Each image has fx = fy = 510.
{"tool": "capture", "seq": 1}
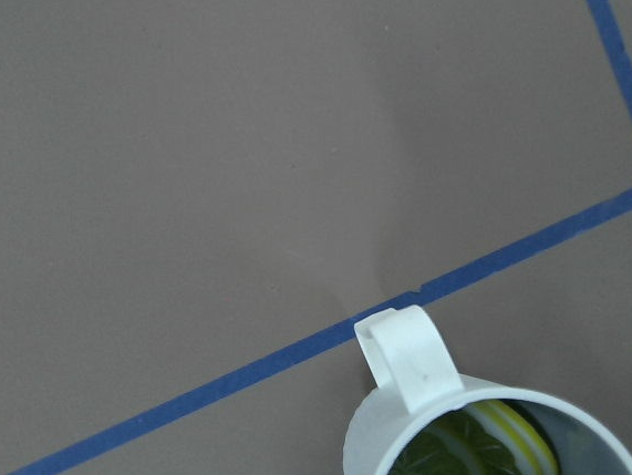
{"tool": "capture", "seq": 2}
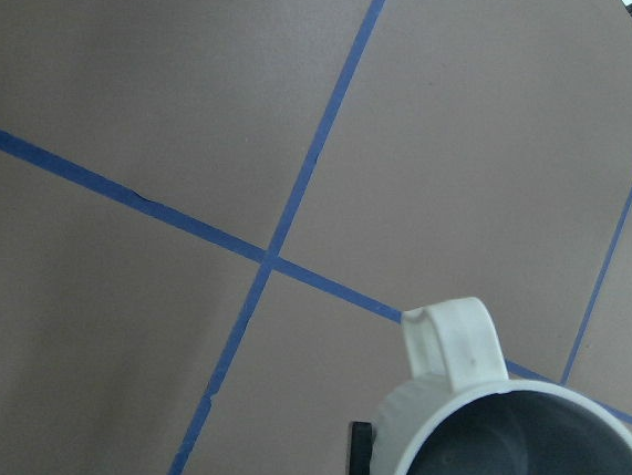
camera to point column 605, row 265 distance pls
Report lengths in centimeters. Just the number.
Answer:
57.9
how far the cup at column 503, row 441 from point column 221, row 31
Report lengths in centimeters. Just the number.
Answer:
28.3
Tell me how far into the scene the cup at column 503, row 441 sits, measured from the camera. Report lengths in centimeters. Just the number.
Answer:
20.8
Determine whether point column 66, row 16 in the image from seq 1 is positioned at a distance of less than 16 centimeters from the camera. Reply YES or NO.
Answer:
NO.
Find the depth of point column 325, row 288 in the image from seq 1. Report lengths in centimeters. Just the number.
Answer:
24.6
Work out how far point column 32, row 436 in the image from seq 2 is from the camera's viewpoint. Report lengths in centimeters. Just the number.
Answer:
30.3
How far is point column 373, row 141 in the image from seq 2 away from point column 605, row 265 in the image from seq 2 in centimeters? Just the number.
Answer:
35.3
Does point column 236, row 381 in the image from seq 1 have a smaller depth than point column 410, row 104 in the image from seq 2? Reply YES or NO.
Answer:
YES.
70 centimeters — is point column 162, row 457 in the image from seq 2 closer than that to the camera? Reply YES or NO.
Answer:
YES.
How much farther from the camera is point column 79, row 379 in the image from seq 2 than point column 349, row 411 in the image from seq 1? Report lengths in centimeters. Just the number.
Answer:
6.3
